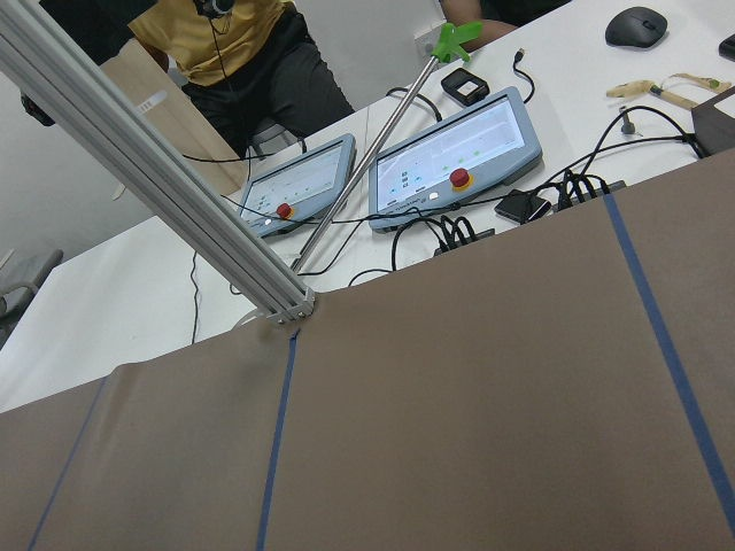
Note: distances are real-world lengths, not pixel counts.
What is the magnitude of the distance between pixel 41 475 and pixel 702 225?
0.918 metres

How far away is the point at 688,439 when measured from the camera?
38.0cm

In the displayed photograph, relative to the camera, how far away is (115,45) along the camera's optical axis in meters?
1.100

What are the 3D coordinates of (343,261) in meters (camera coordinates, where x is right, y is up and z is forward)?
(-0.043, 0.022, 0.913)

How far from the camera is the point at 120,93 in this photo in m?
0.500

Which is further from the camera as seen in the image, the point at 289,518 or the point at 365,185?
the point at 365,185

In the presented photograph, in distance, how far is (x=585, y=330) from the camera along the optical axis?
0.477 meters

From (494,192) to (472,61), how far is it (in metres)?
0.451

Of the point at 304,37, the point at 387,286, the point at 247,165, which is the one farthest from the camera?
the point at 304,37

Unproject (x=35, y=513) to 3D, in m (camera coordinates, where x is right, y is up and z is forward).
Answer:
(-0.467, -0.336, 0.739)

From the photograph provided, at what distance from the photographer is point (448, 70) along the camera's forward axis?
114.8 centimetres

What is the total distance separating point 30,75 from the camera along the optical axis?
463mm

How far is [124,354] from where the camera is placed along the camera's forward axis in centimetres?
111.6

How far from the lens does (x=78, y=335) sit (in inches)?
50.62

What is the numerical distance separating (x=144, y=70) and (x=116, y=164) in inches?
29.58

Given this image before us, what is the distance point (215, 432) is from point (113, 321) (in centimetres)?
71.9

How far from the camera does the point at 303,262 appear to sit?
36.95 inches

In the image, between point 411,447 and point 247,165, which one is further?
point 247,165

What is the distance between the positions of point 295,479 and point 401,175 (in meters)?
0.566

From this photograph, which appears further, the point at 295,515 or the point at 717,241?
the point at 295,515

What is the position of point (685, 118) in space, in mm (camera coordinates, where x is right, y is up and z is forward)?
(426, 209, 713)

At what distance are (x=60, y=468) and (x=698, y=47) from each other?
44.54 inches

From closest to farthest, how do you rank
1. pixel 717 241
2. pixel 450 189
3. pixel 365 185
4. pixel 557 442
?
pixel 557 442 → pixel 717 241 → pixel 450 189 → pixel 365 185
